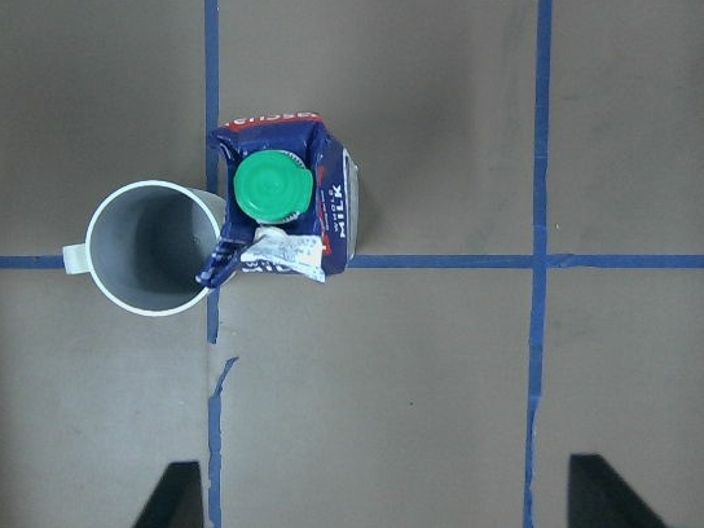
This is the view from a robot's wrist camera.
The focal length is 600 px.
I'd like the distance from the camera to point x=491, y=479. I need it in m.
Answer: The depth is 0.464 meters.
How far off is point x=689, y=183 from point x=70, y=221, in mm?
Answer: I'd say 461 millimeters.
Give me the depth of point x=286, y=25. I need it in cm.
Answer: Roughly 43.7 centimeters.
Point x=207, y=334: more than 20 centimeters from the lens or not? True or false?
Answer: True
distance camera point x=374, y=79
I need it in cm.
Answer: I'd say 44.0 centimeters.
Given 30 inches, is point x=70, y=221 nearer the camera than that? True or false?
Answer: True
